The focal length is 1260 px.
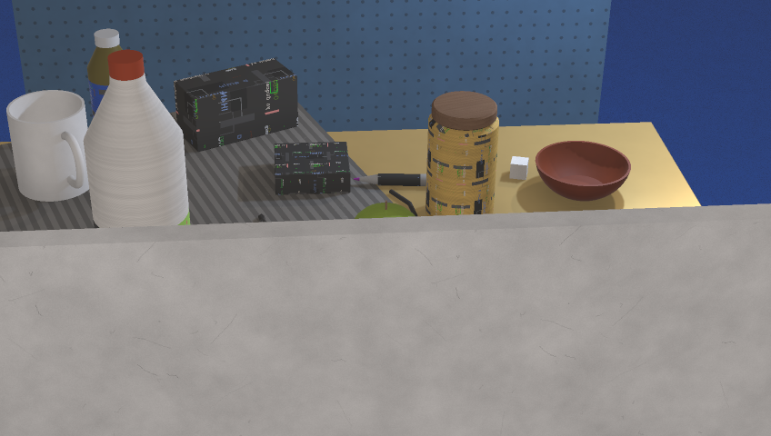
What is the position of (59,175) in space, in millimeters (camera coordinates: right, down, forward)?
(-381, -49, 1472)

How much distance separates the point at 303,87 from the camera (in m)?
1.931

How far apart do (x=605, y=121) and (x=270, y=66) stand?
6.787 ft

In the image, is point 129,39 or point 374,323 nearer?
point 374,323

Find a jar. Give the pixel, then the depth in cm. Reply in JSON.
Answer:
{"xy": [462, 154], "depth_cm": 138.5}

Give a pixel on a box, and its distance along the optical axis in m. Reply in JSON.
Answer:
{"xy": [236, 104], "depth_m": 1.593}

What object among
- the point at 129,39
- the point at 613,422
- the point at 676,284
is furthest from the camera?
the point at 129,39

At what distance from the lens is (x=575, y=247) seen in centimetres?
87.0

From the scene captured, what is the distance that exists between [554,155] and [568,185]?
9.2cm

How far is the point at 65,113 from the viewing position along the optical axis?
1.520 meters

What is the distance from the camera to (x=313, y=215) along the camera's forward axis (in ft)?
4.811

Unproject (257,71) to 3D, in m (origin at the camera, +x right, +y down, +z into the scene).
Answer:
(-0.165, -0.190, 1.631)

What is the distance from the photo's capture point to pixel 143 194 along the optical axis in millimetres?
1112

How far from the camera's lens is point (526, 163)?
5.054 feet

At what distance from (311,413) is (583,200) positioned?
651 millimetres

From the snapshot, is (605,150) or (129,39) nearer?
(605,150)

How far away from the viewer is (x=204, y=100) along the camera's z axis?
1565 millimetres

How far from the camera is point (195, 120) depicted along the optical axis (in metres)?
1.572

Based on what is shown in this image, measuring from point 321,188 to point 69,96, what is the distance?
0.320 m
